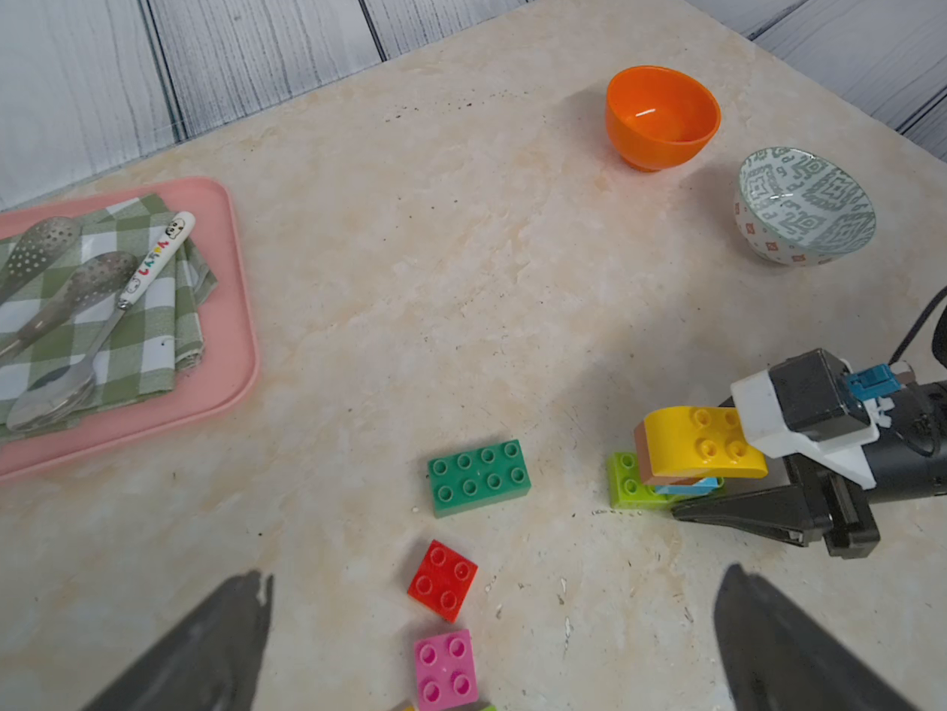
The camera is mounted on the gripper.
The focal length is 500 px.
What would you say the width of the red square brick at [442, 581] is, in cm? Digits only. 3.1
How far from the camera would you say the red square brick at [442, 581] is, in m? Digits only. 0.295
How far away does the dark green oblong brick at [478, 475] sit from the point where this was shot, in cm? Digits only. 32.5
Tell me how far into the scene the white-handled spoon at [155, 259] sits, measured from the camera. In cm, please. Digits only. 37.3
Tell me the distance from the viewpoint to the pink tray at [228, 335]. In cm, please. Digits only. 37.1
